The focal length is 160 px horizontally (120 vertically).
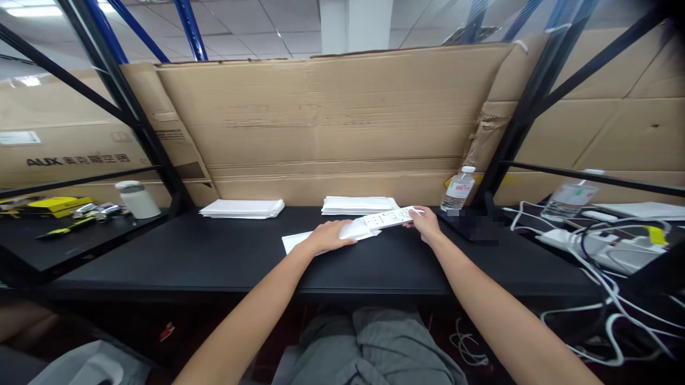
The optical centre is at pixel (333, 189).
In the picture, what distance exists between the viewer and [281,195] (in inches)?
25.65

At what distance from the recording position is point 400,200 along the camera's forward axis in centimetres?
64.0

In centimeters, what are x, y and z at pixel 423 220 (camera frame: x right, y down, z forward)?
(22.8, 10.6, 41.7)

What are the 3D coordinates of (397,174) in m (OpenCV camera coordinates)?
(0.234, -0.068, 0.604)

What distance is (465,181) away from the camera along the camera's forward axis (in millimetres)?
533

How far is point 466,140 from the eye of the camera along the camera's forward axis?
1.789 ft

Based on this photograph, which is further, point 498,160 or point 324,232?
point 498,160

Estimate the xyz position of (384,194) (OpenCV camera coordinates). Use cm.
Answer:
(19.6, 2.8, 63.1)

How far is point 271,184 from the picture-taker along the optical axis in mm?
634

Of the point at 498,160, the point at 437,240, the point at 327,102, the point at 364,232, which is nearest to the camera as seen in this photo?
the point at 437,240

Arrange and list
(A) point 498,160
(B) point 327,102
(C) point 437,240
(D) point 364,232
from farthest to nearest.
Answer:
(A) point 498,160
(B) point 327,102
(D) point 364,232
(C) point 437,240

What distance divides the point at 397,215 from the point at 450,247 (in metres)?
0.16

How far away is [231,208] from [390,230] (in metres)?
0.53

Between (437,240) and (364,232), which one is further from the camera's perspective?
(364,232)

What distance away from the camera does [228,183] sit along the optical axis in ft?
2.08

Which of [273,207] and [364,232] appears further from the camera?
[273,207]

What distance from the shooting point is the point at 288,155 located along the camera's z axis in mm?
579

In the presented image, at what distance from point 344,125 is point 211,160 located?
494mm

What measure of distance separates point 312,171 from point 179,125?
44.8cm

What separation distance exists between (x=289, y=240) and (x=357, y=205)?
25.5 cm

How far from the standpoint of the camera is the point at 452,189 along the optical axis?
0.55 metres

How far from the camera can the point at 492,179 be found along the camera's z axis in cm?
57.7

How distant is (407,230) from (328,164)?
1.226ft
